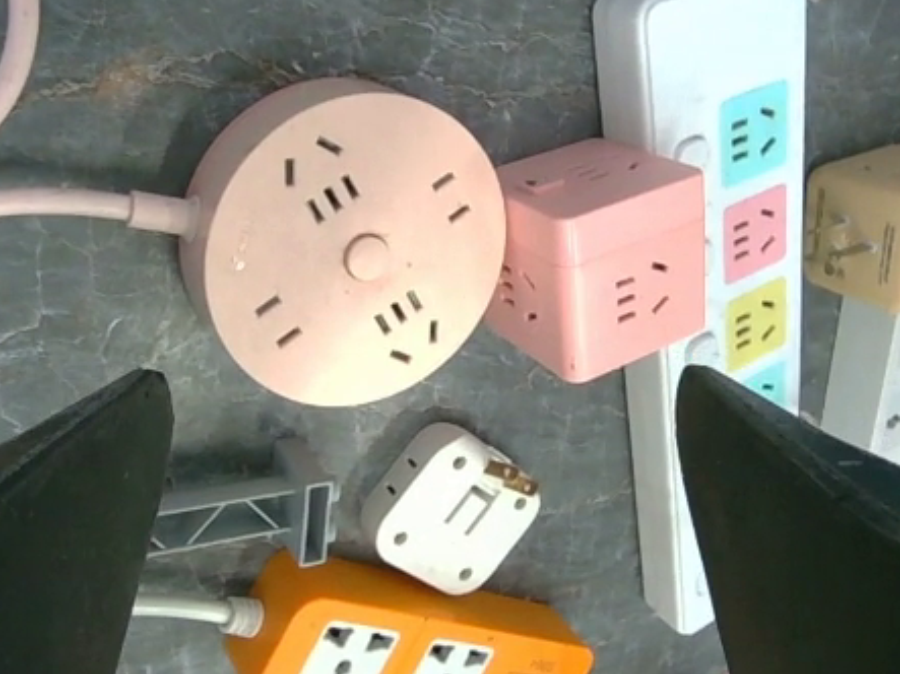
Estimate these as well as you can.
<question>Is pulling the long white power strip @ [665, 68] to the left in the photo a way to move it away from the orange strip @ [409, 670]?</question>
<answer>no</answer>
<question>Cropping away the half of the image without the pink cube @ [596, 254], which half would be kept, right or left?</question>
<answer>right</answer>
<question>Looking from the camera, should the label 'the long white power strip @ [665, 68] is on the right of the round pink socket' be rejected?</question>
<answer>no</answer>
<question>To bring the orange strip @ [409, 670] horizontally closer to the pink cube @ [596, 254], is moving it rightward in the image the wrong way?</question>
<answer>no</answer>
